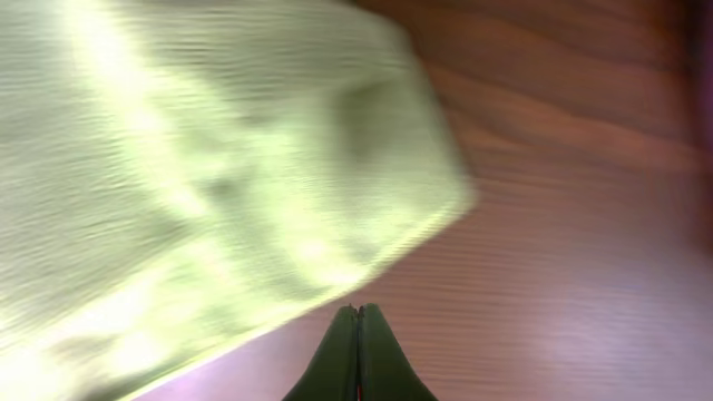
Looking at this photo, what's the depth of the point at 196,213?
15.8 centimeters
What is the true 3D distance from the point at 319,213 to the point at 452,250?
7.0 centimeters
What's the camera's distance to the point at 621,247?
19.6 centimeters
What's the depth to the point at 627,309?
21.1 centimeters
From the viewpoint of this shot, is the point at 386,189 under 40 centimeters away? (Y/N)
Y
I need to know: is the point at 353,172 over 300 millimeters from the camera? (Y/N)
N
